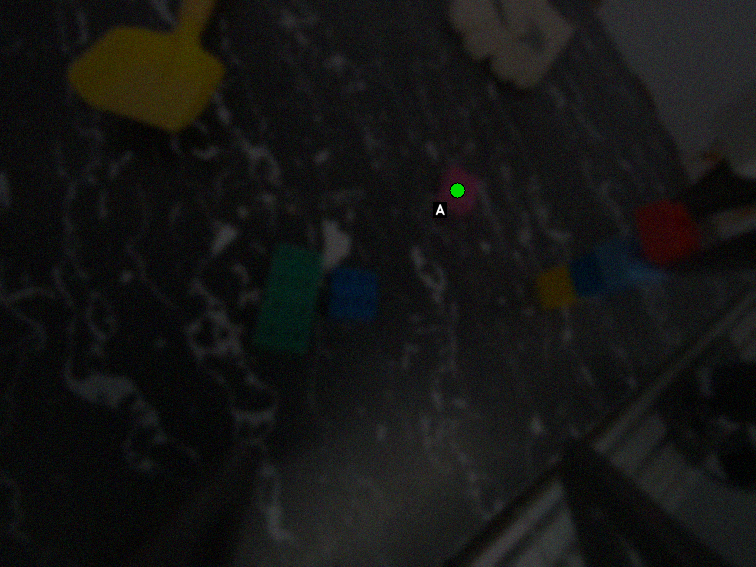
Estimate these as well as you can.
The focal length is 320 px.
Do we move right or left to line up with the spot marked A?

right

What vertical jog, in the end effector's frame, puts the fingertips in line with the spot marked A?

up 2.6 centimeters

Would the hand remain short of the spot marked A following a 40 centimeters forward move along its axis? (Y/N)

N

